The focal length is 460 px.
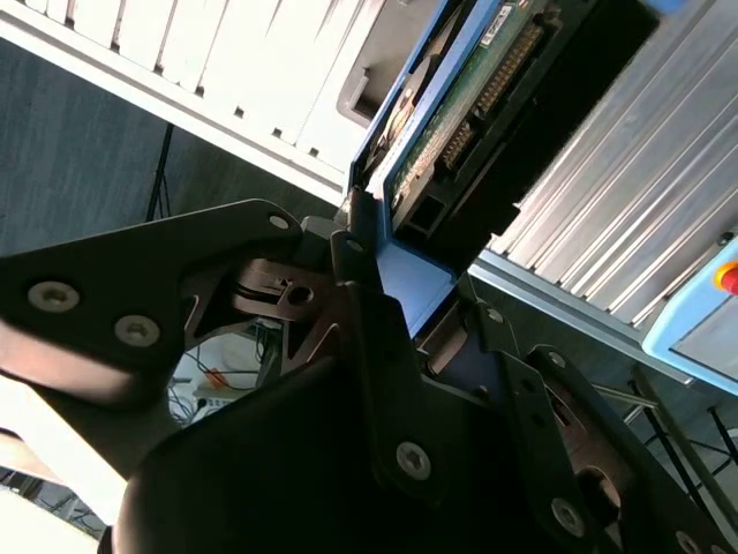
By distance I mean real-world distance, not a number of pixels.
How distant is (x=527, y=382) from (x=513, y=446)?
19 millimetres

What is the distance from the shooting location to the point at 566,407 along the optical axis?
0.363ft

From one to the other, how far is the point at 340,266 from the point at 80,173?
1.489 m

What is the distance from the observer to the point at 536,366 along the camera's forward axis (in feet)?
0.392

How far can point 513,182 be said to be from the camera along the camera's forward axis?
113 mm

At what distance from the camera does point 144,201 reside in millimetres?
1352

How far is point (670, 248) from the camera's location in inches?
20.03

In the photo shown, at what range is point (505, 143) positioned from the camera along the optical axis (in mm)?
109

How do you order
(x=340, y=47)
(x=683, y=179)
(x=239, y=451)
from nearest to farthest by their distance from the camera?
(x=239, y=451) → (x=340, y=47) → (x=683, y=179)

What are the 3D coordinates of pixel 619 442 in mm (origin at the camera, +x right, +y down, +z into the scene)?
(56, 37, 100)

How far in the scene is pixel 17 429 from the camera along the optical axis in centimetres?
7.1

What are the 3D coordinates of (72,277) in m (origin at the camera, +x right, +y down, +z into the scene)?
(-0.047, 0.001, 0.072)

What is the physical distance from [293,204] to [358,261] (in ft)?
4.189

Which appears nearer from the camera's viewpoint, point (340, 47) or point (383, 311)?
point (383, 311)

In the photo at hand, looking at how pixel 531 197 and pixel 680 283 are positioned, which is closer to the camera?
pixel 531 197

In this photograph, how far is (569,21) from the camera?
0.095 metres

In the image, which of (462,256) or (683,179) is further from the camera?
(683,179)

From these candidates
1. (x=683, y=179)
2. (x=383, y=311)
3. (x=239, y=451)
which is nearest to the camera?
(x=239, y=451)

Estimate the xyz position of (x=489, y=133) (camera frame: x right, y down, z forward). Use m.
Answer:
(0.029, -0.034, 0.109)

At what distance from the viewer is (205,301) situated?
0.096 meters

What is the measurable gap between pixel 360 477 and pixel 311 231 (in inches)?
2.63

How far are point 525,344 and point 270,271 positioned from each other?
1662mm

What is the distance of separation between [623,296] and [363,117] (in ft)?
1.241
